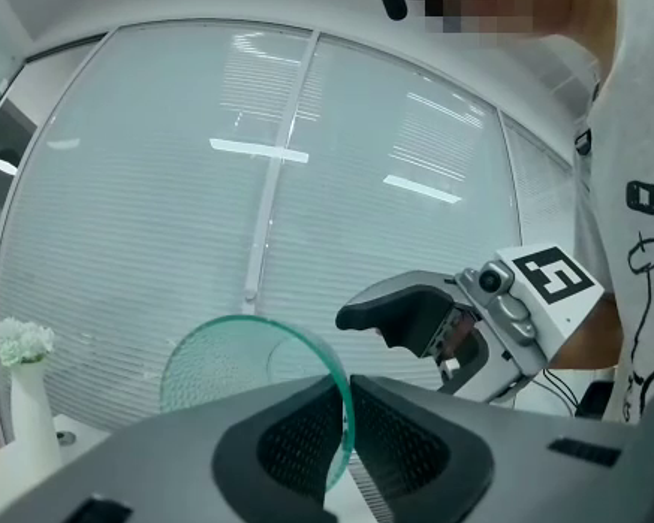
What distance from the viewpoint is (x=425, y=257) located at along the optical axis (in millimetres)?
705

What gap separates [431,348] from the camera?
0.613ft

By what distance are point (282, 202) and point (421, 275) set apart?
0.533 meters

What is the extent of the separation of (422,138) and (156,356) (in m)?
1.160

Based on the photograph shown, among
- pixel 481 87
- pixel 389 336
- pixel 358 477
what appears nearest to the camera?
pixel 389 336

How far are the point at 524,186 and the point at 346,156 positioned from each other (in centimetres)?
99.3

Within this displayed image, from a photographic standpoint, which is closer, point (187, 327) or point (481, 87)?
point (187, 327)

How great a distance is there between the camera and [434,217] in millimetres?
740

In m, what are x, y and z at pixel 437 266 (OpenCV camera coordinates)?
(0.374, 0.016, 0.708)

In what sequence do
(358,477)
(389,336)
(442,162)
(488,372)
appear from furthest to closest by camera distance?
1. (442,162)
2. (358,477)
3. (389,336)
4. (488,372)

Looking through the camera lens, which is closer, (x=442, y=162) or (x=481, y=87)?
(x=442, y=162)

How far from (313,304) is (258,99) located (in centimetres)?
71.5

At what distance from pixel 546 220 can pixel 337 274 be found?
1.247 metres

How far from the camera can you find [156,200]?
22.29 inches

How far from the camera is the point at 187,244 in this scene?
0.567m

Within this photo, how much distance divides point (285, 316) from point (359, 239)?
12.16 inches

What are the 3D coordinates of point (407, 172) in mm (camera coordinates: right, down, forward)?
(285, -323, 750)

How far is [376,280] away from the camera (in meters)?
0.658

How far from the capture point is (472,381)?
114 mm

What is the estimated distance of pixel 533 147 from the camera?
1.027m

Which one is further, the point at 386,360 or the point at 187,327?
the point at 386,360

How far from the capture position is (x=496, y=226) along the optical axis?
0.804 meters

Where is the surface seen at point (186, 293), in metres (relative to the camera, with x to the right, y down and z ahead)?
(-0.372, 0.082, 0.546)
